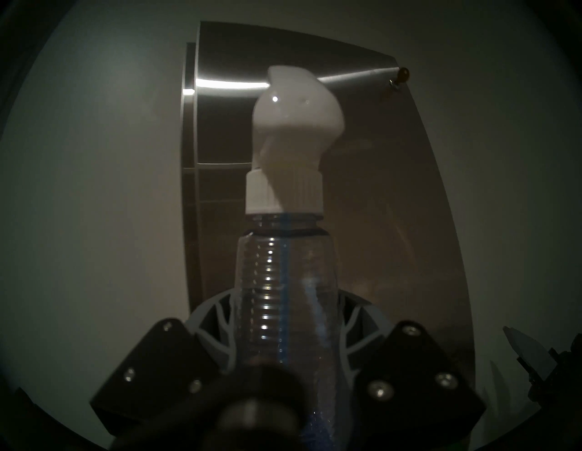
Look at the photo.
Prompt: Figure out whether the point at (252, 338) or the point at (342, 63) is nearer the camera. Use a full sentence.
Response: Of the point at (342, 63) and the point at (252, 338), the camera is closer to the point at (252, 338).

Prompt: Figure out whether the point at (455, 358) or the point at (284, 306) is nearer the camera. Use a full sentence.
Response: Of the point at (284, 306) and the point at (455, 358), the camera is closer to the point at (284, 306).

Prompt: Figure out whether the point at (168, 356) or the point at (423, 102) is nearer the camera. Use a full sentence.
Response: Of the point at (423, 102) and the point at (168, 356), the camera is closer to the point at (168, 356).

